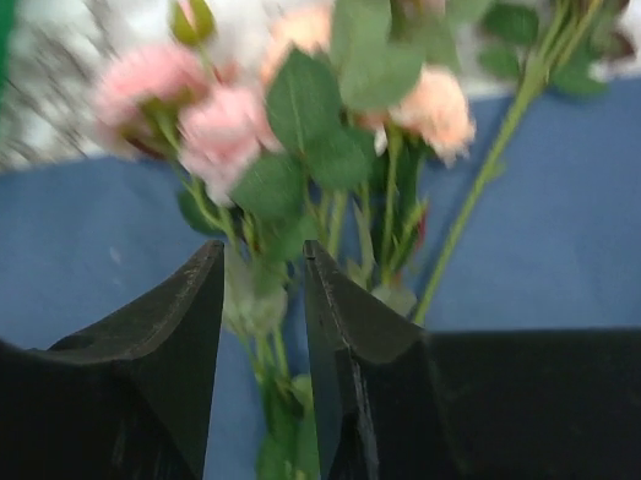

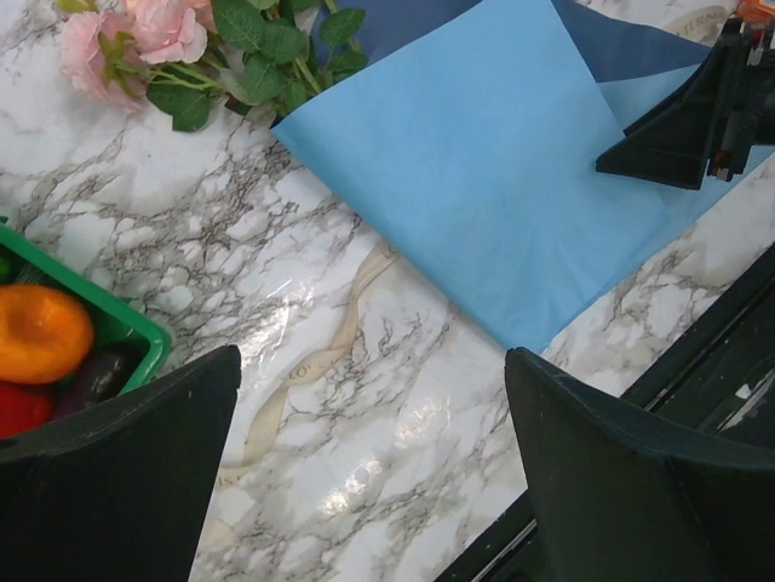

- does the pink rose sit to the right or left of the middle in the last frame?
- Left
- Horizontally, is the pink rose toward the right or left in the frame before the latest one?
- Left
